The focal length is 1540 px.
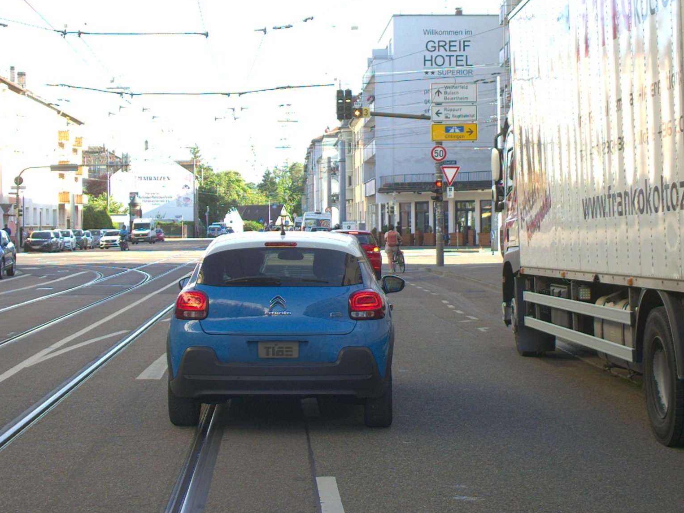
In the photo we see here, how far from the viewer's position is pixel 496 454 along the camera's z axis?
1066 centimetres

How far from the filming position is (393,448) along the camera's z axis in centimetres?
1082

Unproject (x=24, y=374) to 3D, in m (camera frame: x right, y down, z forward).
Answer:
(-3.29, 1.21, 15.85)

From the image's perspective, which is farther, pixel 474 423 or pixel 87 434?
pixel 474 423

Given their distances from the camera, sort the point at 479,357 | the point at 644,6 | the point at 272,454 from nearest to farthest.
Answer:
1. the point at 272,454
2. the point at 644,6
3. the point at 479,357

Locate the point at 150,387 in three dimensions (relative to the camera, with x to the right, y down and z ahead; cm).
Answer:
(-182, 124, 1461)

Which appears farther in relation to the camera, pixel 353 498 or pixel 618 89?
pixel 618 89

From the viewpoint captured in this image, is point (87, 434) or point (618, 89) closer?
point (87, 434)

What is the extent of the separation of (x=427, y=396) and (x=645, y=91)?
4146 mm

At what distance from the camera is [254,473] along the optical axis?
32.0 feet

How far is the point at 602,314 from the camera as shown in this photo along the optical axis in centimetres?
1331

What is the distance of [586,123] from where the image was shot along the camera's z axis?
1356cm

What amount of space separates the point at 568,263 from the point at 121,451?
19.0 feet

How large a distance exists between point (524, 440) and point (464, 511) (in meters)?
2.95

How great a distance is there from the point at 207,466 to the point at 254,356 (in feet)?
3.06

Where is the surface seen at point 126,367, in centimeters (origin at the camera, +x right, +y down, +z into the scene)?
(-233, 120, 1661)

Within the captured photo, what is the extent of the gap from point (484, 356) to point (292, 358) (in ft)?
26.3

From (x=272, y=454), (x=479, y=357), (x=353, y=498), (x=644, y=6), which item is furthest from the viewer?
(x=479, y=357)

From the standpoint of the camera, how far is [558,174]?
15.2 meters

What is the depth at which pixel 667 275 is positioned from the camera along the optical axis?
1078 cm

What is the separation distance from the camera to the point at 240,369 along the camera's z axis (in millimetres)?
10795

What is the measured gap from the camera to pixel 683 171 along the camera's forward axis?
33.7ft

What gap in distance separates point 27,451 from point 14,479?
1.24 m
